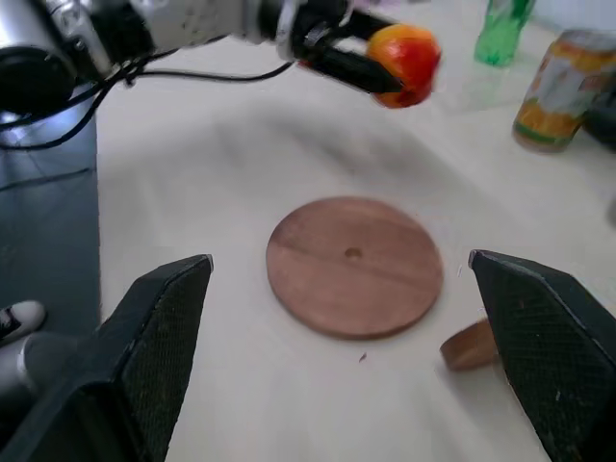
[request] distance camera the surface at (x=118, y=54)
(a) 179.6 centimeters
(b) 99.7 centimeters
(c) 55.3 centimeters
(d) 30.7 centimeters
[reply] d
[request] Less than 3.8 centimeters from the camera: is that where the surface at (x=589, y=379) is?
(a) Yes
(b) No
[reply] b
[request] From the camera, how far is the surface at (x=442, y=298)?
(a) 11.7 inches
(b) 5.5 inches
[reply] a
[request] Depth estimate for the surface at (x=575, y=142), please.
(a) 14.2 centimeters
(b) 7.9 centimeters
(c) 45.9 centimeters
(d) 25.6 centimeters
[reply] c
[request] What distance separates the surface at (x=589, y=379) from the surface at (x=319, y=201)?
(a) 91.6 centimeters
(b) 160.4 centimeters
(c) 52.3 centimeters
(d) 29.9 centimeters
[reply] d
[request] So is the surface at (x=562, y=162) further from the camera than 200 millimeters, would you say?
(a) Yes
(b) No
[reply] a
